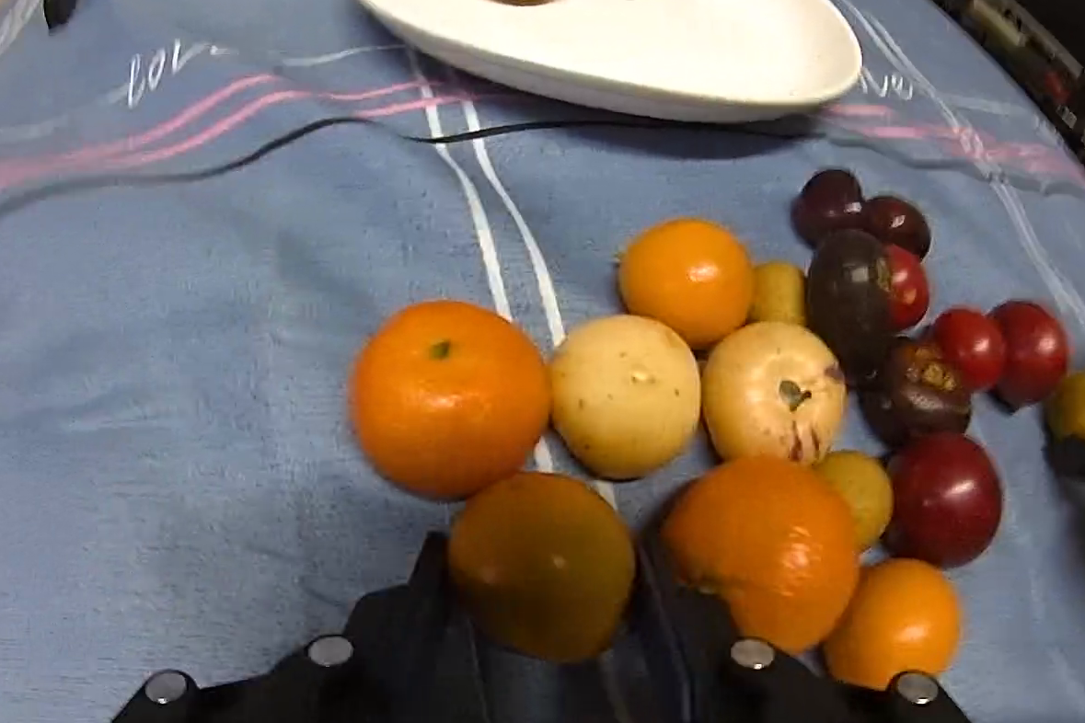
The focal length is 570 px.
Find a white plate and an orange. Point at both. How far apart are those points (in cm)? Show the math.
White plate: at (746, 44), depth ≈ 23.2 cm
Orange: at (449, 388), depth ≈ 10.9 cm
Difference in the image plane ≈ 21.7 cm
Depth difference = 23.2 - 10.9 = 12.3 cm
Distance = sqrt(difference in the image plane^2 + depth difference^2) = sqrt(21.7^2 + 12.3^2) = 24.9 cm
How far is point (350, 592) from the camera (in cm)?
11.9
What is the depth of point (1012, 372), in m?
0.155
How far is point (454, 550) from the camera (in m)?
0.107
